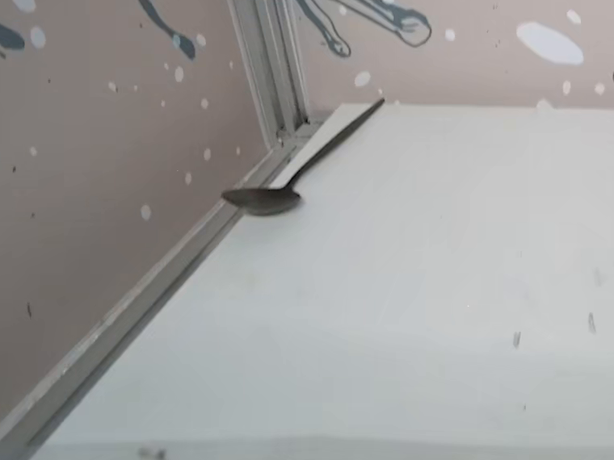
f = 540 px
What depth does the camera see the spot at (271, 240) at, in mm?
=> ~384 mm
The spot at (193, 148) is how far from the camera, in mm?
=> ~499 mm
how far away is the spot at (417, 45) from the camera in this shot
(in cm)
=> ~50.9 cm
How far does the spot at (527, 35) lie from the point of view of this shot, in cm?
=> ~45.8 cm
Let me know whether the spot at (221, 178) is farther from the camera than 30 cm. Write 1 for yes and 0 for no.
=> 1
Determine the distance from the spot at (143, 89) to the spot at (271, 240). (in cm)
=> ~15.5 cm
